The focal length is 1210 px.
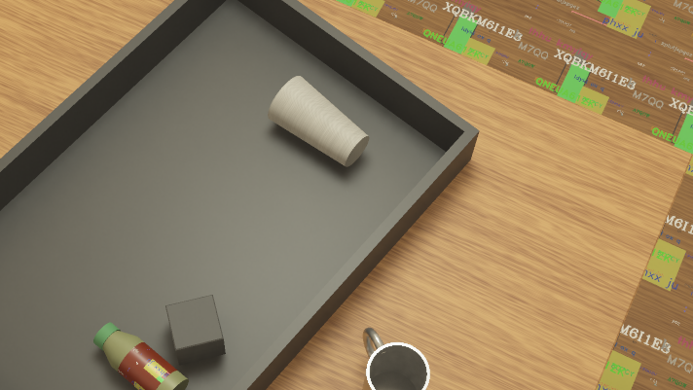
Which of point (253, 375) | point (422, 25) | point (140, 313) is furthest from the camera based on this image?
point (422, 25)

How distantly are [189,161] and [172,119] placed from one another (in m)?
0.065

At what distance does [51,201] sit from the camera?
1.452 m

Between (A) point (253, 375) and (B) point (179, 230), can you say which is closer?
(A) point (253, 375)

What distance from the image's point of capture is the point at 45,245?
1.427 meters

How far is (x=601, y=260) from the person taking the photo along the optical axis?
145.7cm

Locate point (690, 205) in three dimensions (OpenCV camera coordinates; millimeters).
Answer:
(695, 22, 2452)

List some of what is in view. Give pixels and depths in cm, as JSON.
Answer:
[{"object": "mug", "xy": [393, 381], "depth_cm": 137.3}, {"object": "cup", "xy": [317, 122], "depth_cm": 145.1}, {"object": "bottle", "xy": [141, 366], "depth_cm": 132.3}]

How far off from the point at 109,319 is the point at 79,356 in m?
0.054

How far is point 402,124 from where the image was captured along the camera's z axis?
152.3 centimetres

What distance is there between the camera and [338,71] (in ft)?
5.076

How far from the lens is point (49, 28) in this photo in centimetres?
156.3

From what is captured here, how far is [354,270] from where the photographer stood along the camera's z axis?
1359 millimetres

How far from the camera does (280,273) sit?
1426 mm

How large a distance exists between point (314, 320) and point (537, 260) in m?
0.291

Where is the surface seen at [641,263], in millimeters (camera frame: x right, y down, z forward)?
(355, 82, 1458)

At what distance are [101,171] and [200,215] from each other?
0.447 ft

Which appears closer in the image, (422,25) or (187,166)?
(187,166)
